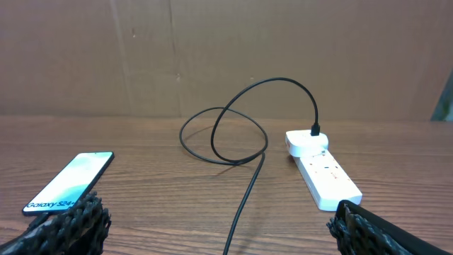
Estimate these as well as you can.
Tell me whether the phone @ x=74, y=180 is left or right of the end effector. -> Left.
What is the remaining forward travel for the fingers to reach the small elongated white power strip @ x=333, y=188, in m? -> 0.197 m.
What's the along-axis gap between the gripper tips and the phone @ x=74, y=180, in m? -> 0.242 m.
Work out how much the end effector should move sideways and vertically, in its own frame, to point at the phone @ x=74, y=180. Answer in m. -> 0.257 m left; 0.175 m down.
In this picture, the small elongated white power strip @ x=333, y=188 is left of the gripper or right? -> Right.
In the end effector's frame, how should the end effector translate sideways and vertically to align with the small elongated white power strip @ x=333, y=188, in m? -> 0.158 m right; 0.150 m down.
